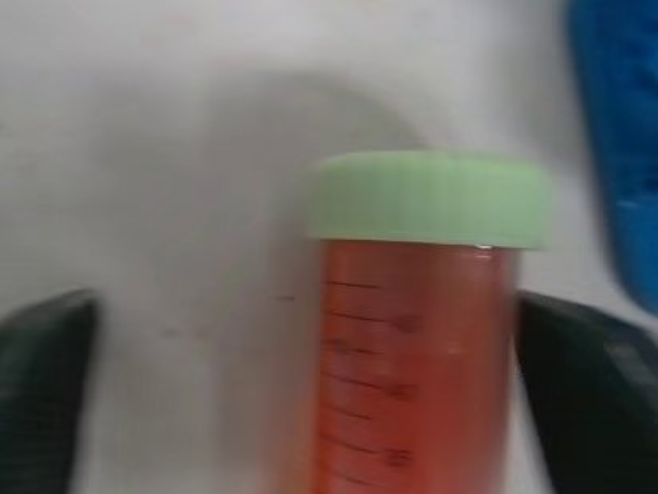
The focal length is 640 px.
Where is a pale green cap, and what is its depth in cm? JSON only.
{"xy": [448, 198], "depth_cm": 8.6}
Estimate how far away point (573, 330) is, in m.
0.082
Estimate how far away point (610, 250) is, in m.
0.123
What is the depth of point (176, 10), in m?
0.106
